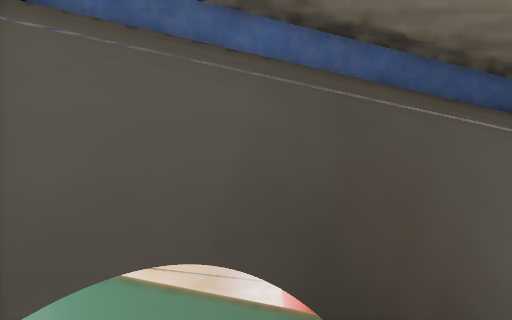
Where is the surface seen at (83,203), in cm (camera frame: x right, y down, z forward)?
(-1.6, 0.4, 2.1)

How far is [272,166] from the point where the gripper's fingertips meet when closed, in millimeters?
110

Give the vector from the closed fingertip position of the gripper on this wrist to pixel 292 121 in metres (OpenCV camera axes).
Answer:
(0.005, -0.018, -0.082)

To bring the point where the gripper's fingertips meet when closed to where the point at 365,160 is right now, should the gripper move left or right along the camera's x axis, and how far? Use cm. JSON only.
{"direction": "right", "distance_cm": 1.8}

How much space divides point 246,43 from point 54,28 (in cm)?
73.3

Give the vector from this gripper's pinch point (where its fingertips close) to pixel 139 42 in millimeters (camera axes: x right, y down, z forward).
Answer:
(-110, -113, 57)

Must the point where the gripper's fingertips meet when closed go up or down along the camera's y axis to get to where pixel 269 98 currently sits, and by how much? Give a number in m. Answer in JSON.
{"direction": "up", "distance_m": 0.031}

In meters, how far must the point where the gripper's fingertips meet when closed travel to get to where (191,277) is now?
0.16

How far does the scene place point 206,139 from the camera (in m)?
0.04

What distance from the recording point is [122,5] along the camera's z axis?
74.7 centimetres

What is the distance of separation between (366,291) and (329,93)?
0.15 metres

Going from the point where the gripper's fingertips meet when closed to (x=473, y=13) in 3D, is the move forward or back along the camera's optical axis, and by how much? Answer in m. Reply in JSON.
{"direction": "forward", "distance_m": 0.162}

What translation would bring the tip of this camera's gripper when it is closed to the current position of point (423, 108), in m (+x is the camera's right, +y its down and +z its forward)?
(0.146, -0.053, 0.057)

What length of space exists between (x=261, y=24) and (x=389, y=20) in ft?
1.51

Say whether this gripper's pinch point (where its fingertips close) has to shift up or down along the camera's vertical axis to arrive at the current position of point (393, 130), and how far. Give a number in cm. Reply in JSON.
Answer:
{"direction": "up", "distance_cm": 1.8}

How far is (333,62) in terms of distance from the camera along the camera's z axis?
84.1 cm

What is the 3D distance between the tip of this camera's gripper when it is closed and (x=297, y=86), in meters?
0.06

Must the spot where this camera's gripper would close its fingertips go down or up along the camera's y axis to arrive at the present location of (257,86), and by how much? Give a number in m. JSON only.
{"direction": "up", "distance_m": 0.043}

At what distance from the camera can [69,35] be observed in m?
0.14

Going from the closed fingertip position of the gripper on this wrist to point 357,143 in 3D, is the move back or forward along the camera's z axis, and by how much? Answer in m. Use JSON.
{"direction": "back", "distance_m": 0.089}
